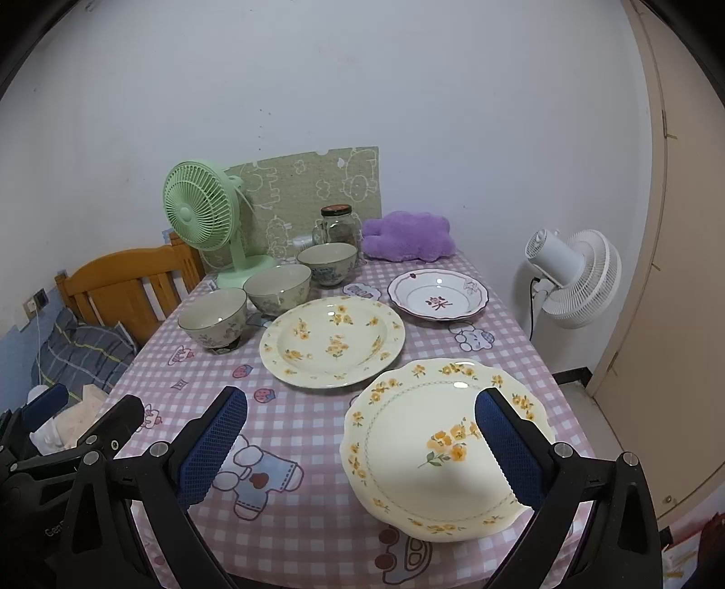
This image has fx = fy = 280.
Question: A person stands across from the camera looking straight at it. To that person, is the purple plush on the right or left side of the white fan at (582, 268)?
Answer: right

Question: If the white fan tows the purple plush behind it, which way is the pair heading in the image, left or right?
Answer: right

